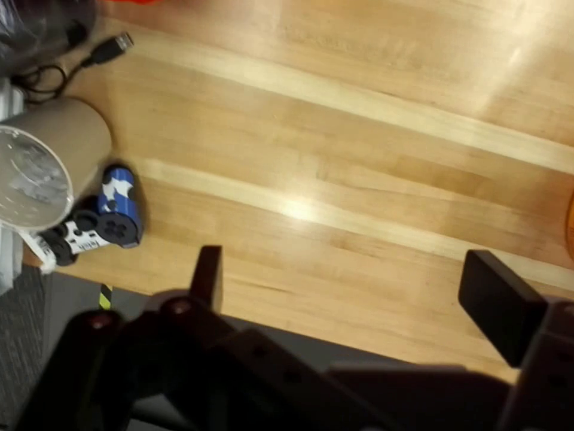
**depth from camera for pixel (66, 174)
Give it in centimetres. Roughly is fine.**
~37 centimetres

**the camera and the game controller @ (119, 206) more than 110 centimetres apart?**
no

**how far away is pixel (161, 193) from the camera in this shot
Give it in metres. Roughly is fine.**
~0.49 metres

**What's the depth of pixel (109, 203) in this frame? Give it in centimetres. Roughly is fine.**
~46 centimetres

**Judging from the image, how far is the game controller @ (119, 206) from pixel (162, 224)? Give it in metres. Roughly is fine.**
~0.06 metres

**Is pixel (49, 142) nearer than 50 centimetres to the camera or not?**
yes

